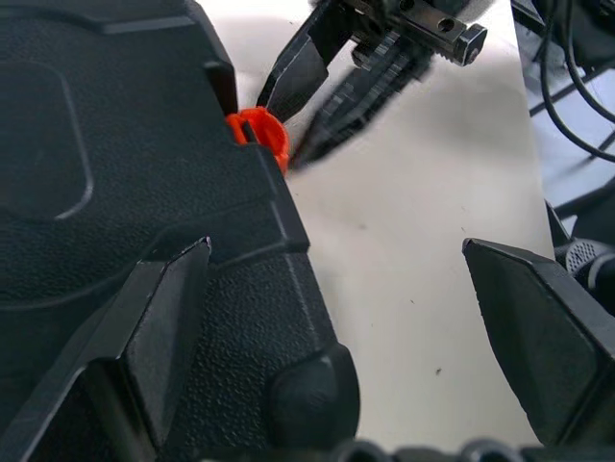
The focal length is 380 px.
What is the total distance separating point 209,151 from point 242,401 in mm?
76

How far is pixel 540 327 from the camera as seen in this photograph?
0.073 m

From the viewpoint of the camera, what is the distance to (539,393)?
0.241 feet

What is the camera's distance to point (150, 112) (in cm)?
12.5

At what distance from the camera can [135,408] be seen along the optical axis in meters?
0.063

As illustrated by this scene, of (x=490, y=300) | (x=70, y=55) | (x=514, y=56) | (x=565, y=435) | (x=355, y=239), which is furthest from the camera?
(x=514, y=56)

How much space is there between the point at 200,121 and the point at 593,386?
12.4cm

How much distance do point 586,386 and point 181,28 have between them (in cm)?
16.7

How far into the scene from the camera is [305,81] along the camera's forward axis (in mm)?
179

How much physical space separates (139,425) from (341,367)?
0.054m

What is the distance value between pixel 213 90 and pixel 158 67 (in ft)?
0.069

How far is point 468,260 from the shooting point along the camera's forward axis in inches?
3.99

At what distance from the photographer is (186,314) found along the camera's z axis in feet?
0.278

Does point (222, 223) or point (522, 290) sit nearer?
point (522, 290)

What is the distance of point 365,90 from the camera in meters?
0.156

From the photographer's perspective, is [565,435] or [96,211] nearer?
[565,435]

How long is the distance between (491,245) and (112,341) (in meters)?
0.083

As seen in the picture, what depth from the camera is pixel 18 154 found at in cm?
10.6

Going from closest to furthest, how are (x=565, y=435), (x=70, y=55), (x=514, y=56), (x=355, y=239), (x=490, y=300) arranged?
1. (x=565, y=435)
2. (x=490, y=300)
3. (x=70, y=55)
4. (x=355, y=239)
5. (x=514, y=56)

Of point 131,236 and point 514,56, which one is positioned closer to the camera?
point 131,236

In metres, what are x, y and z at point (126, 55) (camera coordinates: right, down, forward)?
(-0.064, -0.063, 0.134)

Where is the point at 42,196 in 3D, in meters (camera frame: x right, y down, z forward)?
(-0.072, -0.010, 0.103)

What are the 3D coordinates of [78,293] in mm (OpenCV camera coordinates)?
(-58, 15, 96)
